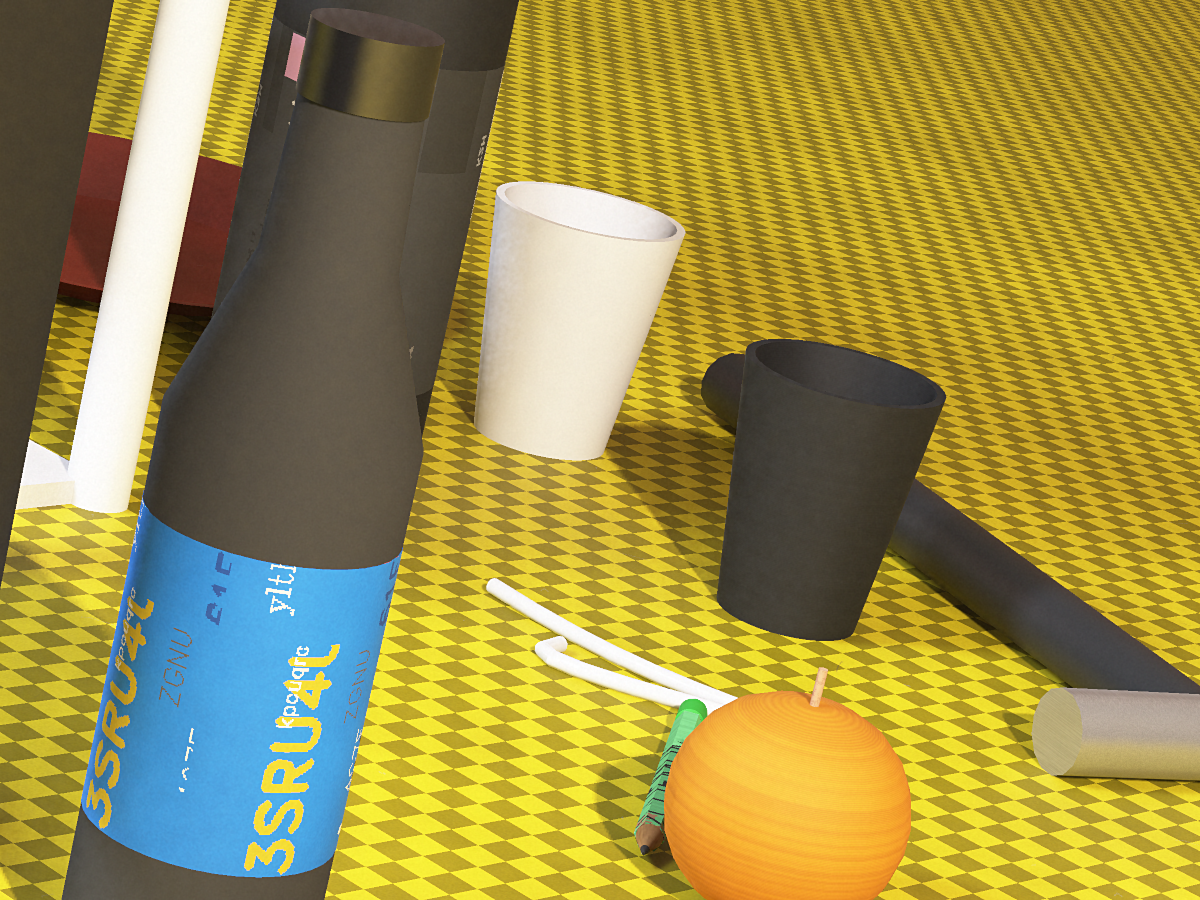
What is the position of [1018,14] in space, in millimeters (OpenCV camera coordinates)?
(272, -283, 2611)

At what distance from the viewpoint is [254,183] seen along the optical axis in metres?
1.285

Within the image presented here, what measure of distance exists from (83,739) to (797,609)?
0.293m

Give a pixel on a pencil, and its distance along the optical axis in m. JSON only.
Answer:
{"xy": [654, 802], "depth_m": 1.095}

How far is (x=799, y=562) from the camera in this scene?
1.274 m

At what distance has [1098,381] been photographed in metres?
1.704

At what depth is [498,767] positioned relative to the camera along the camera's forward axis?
1.117 m

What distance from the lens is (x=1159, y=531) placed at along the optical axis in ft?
4.926

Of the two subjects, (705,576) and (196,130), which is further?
(705,576)

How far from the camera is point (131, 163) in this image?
1.222 metres

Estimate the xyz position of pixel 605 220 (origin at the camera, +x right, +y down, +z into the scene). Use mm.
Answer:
(2, -83, 1444)

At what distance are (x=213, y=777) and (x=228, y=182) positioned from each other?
2.499ft

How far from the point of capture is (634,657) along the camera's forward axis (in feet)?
3.990

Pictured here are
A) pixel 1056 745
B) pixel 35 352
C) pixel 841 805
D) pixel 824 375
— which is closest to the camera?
pixel 35 352

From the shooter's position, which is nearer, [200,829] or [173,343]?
[200,829]

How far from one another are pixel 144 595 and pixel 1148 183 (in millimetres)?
1331

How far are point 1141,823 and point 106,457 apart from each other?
336 millimetres

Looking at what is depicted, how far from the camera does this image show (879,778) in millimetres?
1030
